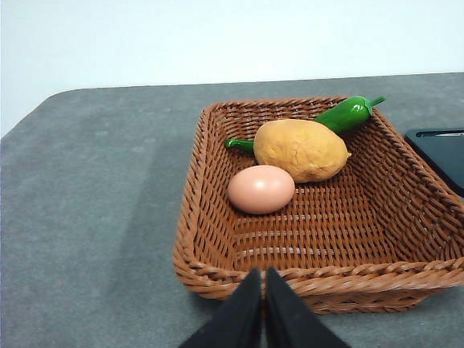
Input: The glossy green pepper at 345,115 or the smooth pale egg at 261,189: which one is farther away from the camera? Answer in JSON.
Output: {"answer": "glossy green pepper"}
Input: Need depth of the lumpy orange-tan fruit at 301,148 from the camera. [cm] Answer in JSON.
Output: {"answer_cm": 33.9}
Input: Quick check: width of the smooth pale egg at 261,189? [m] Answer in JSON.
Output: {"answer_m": 0.061}
